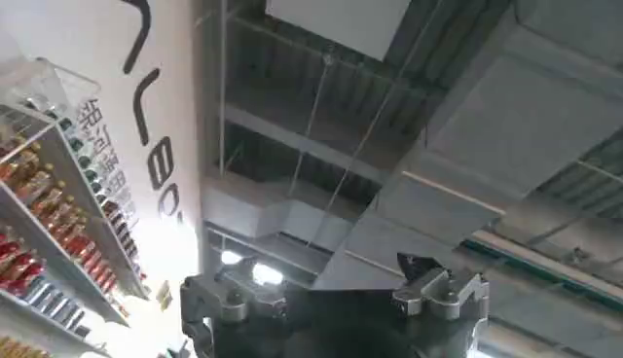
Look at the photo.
What is the depth value of the surface at (114, 37)? Tell me briefly. It's roughly 2.07 m from the lens.
What depth would a depth sensor at the camera report for the surface at (536, 27)? Tell me briefly. It's roughly 1.59 m from the lens.
Give the depth of the surface at (422, 16) relative to the camera. Tell me briefly. 2.93 m from the camera.
Which one is more distant from the lens: the surface at (545, 289) or the surface at (398, 235)? Tell me briefly. The surface at (545, 289) sits farther back.
Which one is more in the foreground, the surface at (421, 248) or the surface at (127, 89)? Tell me briefly. It looks like the surface at (127, 89) is nearer.
How distant is the surface at (422, 16) from the surface at (398, 235)? Tell me briefly. Best guess: 2.27 m.
In three-dimensional space, how far apart are the surface at (127, 89) and the surface at (545, 289)? Tell me briefly. Roughly 5.57 m.
how far between the surface at (421, 248) and the surface at (536, 27)
Tell me briefly. Looks like 2.64 m.
